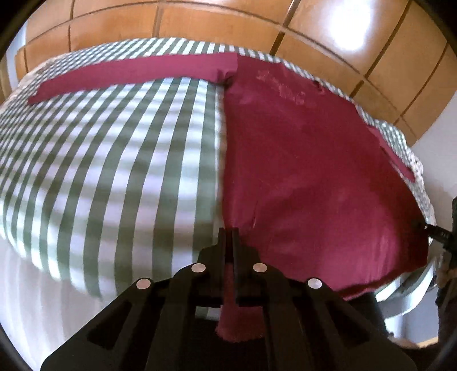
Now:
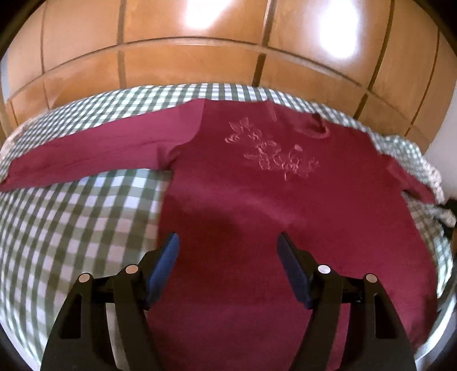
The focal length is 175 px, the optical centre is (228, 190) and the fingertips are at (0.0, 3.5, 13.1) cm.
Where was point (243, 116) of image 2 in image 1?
[265, 69]
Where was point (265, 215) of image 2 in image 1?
[288, 118]
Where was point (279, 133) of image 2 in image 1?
[290, 83]
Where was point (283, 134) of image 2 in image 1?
[292, 84]
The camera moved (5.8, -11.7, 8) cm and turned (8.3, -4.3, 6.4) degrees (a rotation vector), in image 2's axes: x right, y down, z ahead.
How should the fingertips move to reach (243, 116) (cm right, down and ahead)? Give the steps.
Match in image 1: (265, 69)
Lens distortion: too large to triangulate
Depth ≈ 28.3 cm
Right of the camera ≈ 2.6 cm
Down from the camera ≈ -12.8 cm
From the fingertips = (right, down, depth) − fingertips = (2.6, -12.8, 28.3) − (0.0, 3.5, 13.1) = (2.6, -16.3, 15.2) cm
Would closing now pinch that exact spot? no
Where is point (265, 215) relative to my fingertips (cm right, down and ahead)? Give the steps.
Match in image 1: (288, 118)
Lens distortion: too large to triangulate
Depth ≈ 18.3 cm
Right of the camera = (x − centre x) × depth / focal length = (265 − 228) × 18.3 / 175 = 3.9 cm
Down from the camera = (y − centre y) × depth / focal length = (215 − 190) × 18.3 / 175 = 2.6 cm
From the fingertips = (right, down, depth) − fingertips = (3.9, 2.6, 18.3) − (0.0, 3.5, 13.1) = (3.9, -0.9, 5.2) cm
Would closing now pinch that exact spot? no
